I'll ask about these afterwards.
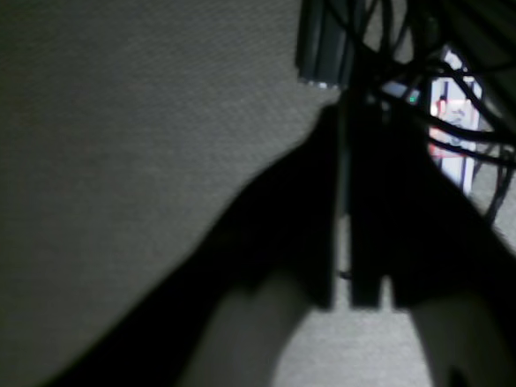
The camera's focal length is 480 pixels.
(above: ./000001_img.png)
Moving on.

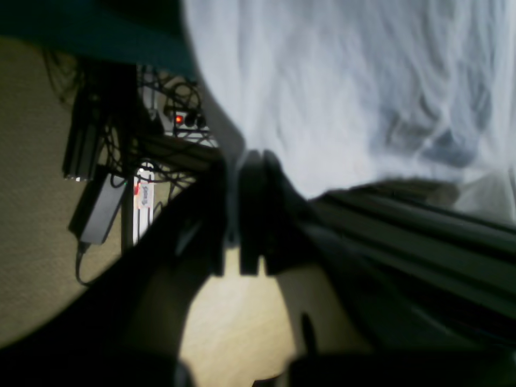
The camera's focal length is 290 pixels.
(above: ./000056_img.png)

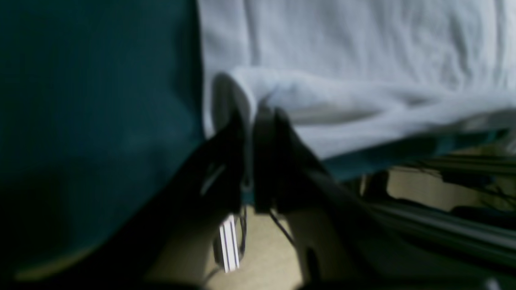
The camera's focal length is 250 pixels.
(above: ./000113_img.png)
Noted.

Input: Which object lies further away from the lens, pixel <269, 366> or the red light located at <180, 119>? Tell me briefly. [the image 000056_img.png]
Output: Pixel <269, 366> is more distant.
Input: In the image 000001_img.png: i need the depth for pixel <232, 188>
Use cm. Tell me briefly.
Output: 72.6 cm or so.
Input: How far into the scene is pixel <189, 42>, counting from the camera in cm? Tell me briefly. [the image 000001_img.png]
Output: Maybe 63.6 cm.
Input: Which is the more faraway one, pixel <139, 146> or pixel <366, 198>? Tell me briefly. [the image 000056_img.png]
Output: Pixel <139, 146> is deeper.
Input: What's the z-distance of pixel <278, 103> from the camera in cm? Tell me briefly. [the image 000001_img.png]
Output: 64.9 cm or so.
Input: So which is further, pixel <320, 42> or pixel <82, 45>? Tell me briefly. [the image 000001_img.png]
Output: I think pixel <82, 45>.
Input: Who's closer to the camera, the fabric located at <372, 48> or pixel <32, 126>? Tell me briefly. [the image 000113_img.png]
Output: Pixel <32, 126> is closer.
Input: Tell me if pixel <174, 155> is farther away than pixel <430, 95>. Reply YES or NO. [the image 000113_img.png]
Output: NO
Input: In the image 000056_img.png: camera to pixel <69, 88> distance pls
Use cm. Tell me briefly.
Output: Roughly 70.8 cm from the viewpoint.
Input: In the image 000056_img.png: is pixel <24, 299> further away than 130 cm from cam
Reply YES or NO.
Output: NO
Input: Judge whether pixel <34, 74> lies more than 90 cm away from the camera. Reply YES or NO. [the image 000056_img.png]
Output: NO
